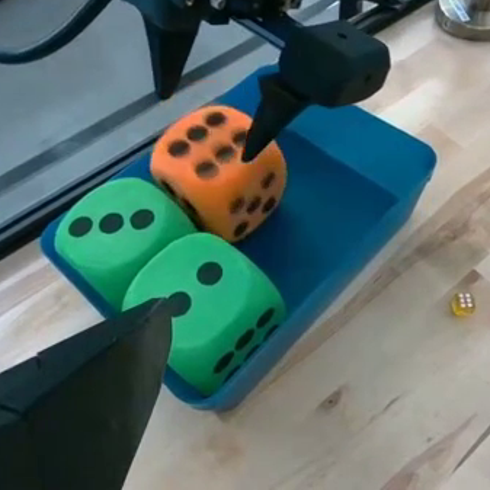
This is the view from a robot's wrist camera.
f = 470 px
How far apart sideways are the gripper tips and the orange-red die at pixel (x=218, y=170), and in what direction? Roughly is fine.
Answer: left 7 centimetres
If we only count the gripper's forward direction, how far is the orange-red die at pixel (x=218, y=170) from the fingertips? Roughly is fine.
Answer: 24 centimetres
